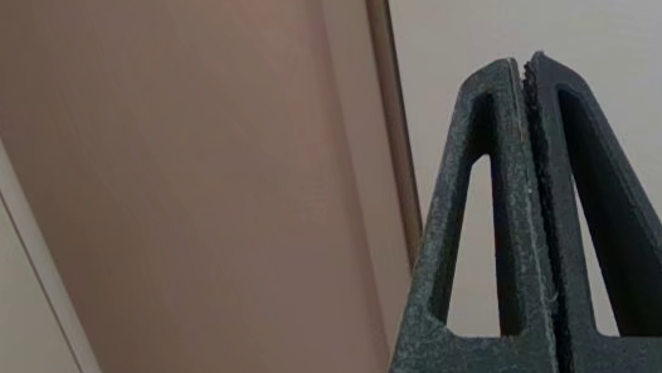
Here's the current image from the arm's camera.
Question: Range to pixel (302,208)? Roughly is fine.
Answer: 72 cm.

Question: Tell me how far into the scene pixel (592,28) sits, measured from the camera. Roughly is fine.
Answer: 59 cm.

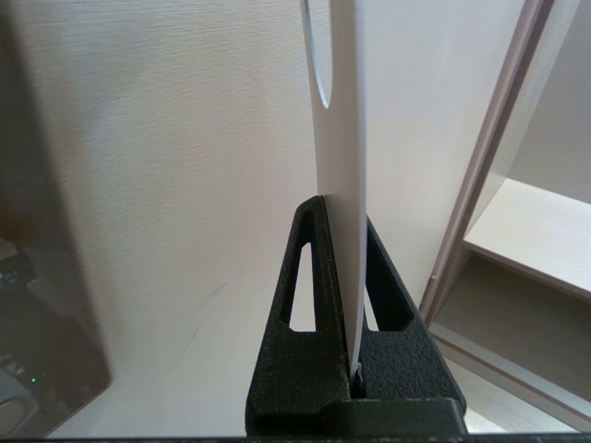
Question: Range to pixel (147,304)? Roughly is fine.
Answer: 21 cm.

Question: Tell me how far into the scene pixel (23,405) sits, measured from the camera. Roughly is fine.
Answer: 16 cm.

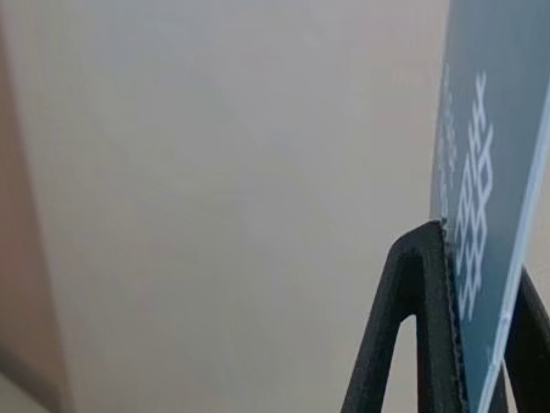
Question: Range to pixel (201,105)? Roughly is fine.
Answer: 59 cm.

Question: Tell me how far into the scene pixel (372,35) sits, measured from the camera. Roughly is fine.
Answer: 46 cm.

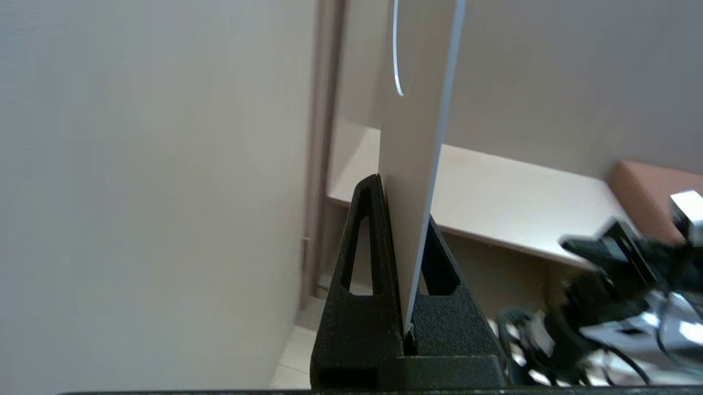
Question: Range to pixel (478,51)? Roughly is fine.
Answer: 96 cm.

Question: Tell me how far into the scene pixel (359,114) sits, measured from the camera. Roughly is fine.
Answer: 95 cm.

